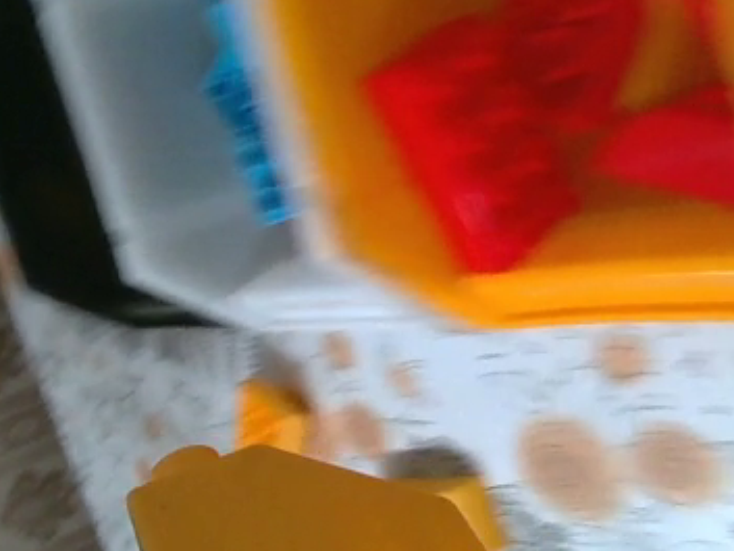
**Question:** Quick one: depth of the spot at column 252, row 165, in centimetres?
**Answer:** 28.2 centimetres

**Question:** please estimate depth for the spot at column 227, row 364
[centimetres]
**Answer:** 43.6 centimetres

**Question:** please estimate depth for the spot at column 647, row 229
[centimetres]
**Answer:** 20.4 centimetres

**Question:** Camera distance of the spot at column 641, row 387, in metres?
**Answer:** 0.261 metres

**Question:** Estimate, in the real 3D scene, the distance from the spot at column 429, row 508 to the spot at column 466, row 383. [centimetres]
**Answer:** 22.4 centimetres

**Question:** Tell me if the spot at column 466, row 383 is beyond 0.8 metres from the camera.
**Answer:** No

